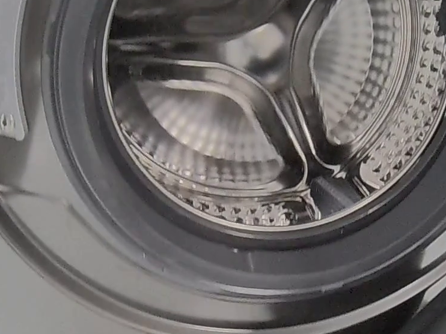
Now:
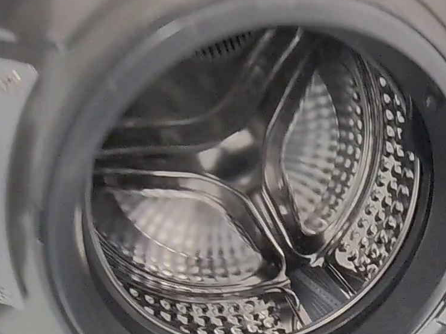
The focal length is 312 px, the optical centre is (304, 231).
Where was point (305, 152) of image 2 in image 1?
[337, 61]
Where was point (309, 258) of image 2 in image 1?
[333, 169]
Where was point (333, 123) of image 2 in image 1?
[369, 31]
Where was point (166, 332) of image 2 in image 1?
[171, 201]
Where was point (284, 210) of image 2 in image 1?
[310, 112]
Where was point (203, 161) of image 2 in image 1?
[229, 53]
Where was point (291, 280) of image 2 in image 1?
[312, 188]
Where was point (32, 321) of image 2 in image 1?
[34, 157]
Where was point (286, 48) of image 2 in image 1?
out of view
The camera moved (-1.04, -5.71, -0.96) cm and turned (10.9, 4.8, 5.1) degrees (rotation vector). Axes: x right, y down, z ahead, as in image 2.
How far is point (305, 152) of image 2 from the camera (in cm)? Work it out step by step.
Match in image 1: (337, 61)
Lens distortion: too large to triangulate
Depth by eye ≈ 49.7 cm
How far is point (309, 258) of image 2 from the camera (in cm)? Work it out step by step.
Match in image 1: (333, 169)
Lens distortion: small
Corrected for the turn = (333, 169) rotated by (-10.9, -4.8, -5.1) degrees = (304, 228)
Parallax in y = 228 - 258 = -30 px
Pixels from centre = 228 - 231 = -3 px
Depth = (focal length * move down - pixels from centre * move ahead) / parallax = (312 * (-5.71) - (-3) * (-0.96)) / (-30) = (-1781.52 - 2.88) / (-30) = -1784.4 / (-30) = 59.5 cm
